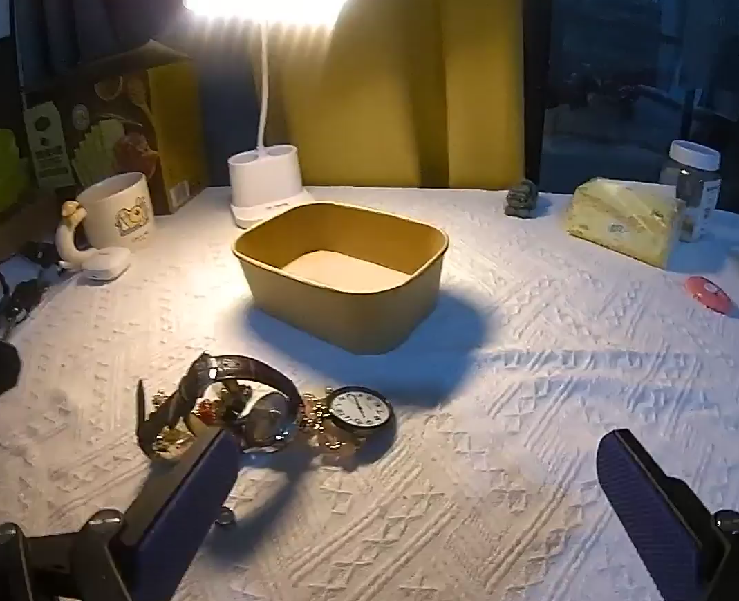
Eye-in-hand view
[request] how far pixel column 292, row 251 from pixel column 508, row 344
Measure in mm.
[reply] approximately 219 mm
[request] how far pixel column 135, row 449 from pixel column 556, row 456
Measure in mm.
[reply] approximately 260 mm
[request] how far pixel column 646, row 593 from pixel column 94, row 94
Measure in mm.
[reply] approximately 754 mm
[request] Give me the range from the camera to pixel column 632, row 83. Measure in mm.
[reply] approximately 734 mm
